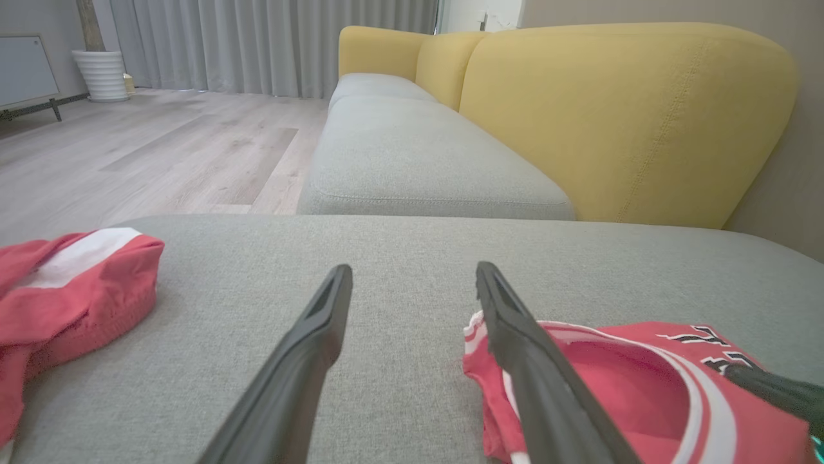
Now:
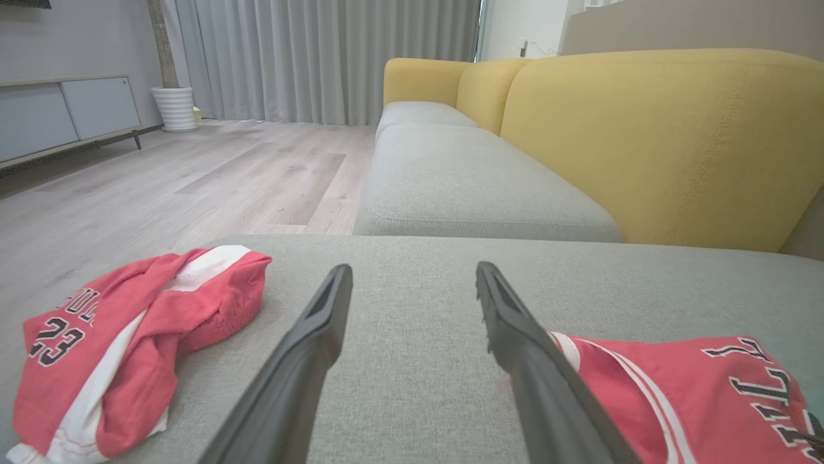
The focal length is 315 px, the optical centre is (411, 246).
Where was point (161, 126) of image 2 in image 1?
[86, 95]
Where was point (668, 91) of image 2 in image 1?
[625, 65]
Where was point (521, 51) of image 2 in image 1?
[481, 25]
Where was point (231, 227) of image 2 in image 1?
[164, 208]
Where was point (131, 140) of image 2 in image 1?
[49, 111]
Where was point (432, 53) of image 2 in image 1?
[390, 23]
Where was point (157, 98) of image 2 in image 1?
[80, 63]
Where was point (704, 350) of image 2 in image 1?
[660, 336]
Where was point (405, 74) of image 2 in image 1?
[361, 44]
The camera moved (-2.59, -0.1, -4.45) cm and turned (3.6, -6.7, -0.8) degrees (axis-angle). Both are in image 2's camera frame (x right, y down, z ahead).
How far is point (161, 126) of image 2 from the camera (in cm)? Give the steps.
Same point in image 1: (86, 95)
Lens distortion: too large to triangulate
Estimated depth ≈ 283.4 cm
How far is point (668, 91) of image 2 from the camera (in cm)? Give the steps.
Same point in image 1: (625, 65)
Lens distortion: too large to triangulate
Estimated depth ≈ 60.9 cm
